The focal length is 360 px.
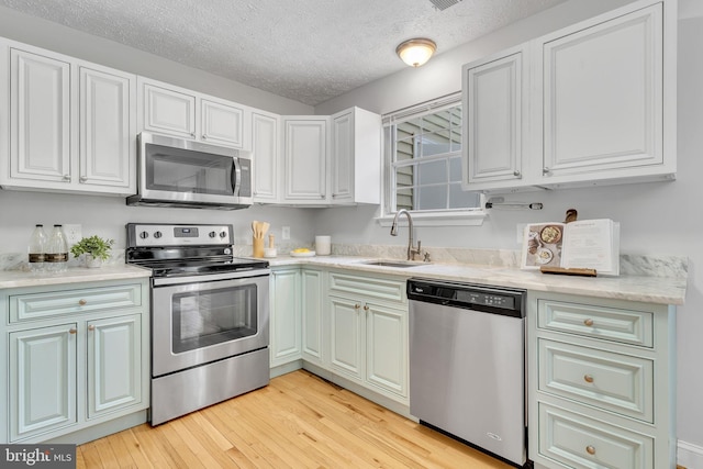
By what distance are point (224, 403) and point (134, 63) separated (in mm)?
2603

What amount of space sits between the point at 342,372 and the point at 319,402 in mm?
266

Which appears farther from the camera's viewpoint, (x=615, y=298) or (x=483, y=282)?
(x=483, y=282)

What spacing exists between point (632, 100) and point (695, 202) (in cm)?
60

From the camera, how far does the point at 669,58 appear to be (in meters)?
1.58

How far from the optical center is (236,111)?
9.69ft

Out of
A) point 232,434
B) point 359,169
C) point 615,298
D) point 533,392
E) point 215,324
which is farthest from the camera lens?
point 359,169

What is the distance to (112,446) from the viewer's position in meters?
1.96

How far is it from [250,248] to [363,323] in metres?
1.42

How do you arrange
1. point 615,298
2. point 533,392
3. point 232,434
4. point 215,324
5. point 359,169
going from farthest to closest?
point 359,169 > point 215,324 > point 232,434 > point 533,392 > point 615,298

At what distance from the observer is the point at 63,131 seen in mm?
2150

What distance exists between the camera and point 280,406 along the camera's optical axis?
2.39 meters

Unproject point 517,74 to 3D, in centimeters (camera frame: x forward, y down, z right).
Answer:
(206, -92, 95)

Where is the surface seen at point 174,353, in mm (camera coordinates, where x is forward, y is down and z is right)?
(2227, 735, -1100)

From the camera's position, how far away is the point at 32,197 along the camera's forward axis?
2301mm

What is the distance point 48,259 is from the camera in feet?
6.83

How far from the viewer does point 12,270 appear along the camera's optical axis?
7.22 ft

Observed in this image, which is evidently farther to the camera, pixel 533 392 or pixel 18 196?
pixel 18 196

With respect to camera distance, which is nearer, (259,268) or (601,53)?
(601,53)

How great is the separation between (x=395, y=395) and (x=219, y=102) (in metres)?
2.51

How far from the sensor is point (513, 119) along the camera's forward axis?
6.81ft

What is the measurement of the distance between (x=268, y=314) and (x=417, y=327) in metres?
1.21

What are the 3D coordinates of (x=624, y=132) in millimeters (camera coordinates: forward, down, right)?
(1699, -483, 1291)
